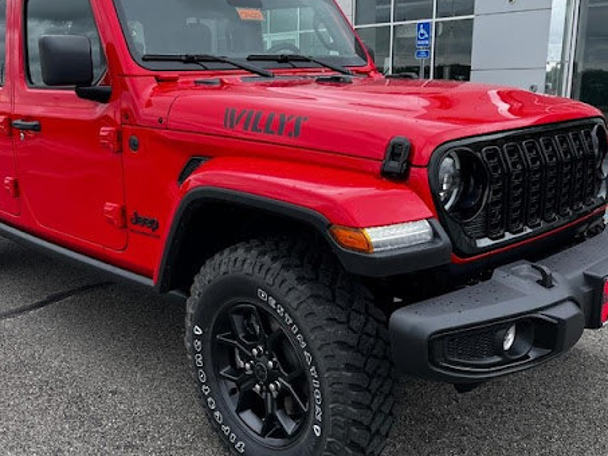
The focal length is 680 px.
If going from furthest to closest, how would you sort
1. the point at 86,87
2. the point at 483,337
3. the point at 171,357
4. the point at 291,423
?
the point at 171,357 → the point at 86,87 → the point at 291,423 → the point at 483,337

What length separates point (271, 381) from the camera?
7.75 ft

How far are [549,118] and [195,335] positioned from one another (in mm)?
1485

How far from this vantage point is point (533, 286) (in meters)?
2.11

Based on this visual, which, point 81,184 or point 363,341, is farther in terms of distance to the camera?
point 81,184

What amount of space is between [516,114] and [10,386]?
2.46 metres

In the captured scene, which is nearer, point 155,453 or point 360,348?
point 360,348

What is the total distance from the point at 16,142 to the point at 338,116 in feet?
6.60

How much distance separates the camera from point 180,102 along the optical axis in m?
2.60

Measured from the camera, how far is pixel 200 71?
296cm

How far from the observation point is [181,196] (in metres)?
2.43

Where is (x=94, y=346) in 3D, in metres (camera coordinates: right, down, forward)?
(-1.09, 0.62, 3.53)

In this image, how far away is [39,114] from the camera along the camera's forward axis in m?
3.23

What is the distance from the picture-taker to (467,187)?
2.19 metres

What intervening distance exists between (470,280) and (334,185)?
2.02 ft

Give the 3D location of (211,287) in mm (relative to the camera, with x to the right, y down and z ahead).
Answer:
(-323, 208, 2369)

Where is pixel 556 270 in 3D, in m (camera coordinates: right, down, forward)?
(0.84, 0.14, 2.30)

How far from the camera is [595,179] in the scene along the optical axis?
275cm

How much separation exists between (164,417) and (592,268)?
5.75 ft

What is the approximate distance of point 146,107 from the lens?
270 centimetres

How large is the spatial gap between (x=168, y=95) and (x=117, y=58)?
0.33 meters

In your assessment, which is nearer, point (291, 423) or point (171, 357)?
point (291, 423)

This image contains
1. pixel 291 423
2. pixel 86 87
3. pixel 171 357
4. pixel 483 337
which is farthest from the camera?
pixel 171 357
